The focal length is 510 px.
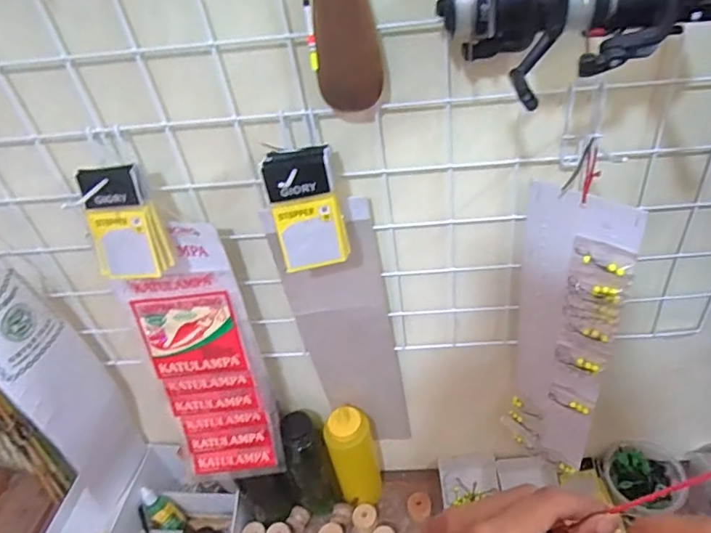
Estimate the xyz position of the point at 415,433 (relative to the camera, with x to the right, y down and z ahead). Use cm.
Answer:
(8.6, 23.8, 72.6)

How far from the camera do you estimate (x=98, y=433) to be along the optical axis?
25.52 inches

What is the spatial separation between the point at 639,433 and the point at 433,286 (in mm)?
396

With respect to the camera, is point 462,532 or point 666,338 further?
point 666,338

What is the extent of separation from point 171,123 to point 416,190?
0.22 metres

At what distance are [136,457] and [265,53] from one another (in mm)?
605

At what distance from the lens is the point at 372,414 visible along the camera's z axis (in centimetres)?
70.0

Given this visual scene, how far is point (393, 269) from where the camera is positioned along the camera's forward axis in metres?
0.53

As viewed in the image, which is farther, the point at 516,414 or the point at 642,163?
the point at 516,414

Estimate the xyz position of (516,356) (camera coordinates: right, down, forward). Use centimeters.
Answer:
(19.0, 10.6, 59.6)

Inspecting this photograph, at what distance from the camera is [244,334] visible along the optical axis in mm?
555

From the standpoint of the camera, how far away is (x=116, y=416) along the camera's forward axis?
2.200ft

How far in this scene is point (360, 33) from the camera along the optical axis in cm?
37.1

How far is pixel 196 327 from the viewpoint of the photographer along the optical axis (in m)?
0.55

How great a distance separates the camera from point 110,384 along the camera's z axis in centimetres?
65.1

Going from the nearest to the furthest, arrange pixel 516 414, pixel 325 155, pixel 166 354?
pixel 325 155 → pixel 166 354 → pixel 516 414

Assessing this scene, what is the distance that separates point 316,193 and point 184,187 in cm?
14.6

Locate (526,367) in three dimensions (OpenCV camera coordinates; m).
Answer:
(0.199, 0.116, 0.582)

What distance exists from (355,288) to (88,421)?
1.197 feet

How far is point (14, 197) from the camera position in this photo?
50.7 cm

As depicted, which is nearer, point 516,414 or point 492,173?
point 492,173

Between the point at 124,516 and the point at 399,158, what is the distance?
607 mm

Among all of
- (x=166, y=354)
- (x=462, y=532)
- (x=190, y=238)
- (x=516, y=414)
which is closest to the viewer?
(x=462, y=532)
